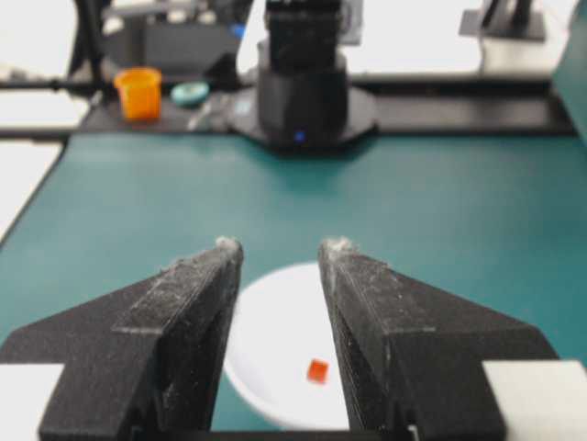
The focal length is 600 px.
[INFO] the surface at (x=247, y=183) distance to camera: 71.0 centimetres
[INFO] deeper object, the surface at (x=85, y=82) vs the surface at (x=542, y=243): The surface at (x=85, y=82)
[INFO] depth to the surface at (x=139, y=83): 79.0 centimetres
[INFO] depth excess of the surface at (x=225, y=88) over the surface at (x=200, y=244): 27.9 centimetres
[INFO] the surface at (x=247, y=183) ↔ the surface at (x=150, y=26) distance: 63.4 centimetres
